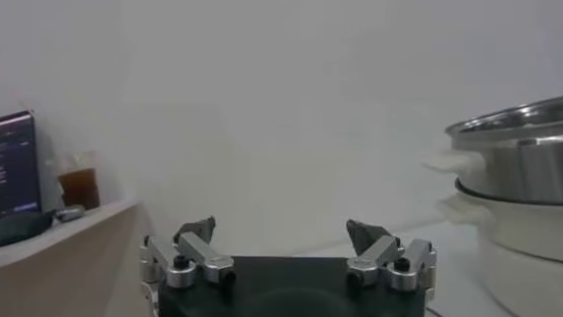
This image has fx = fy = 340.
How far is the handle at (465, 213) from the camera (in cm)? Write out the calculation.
True span ≈ 6.4 cm
Endpoints: (440, 201), (487, 223)
Span in pixels = √((487 - 440)² + (223 - 201)²) = 52 px
Distance = focal length · true span / span in pixels = 340 · 6.4 / 52 = 41.8 cm
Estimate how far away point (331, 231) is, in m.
0.752
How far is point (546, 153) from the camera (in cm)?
30.0
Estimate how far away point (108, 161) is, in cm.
79.4
